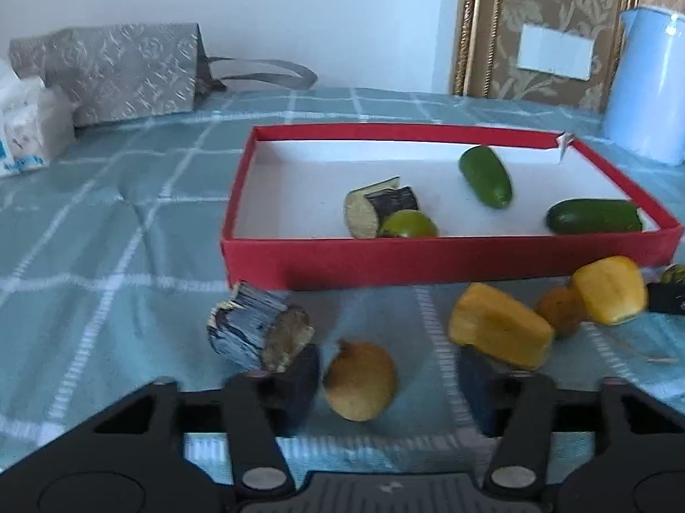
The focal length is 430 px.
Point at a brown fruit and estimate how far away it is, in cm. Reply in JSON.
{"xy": [360, 379], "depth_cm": 14.9}
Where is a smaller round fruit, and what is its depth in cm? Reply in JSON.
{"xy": [408, 223], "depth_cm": 23.0}
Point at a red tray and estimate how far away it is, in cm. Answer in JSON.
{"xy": [291, 249], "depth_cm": 20.5}
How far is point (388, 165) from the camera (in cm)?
37.0
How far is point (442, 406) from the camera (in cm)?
17.1
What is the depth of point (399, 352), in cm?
19.5
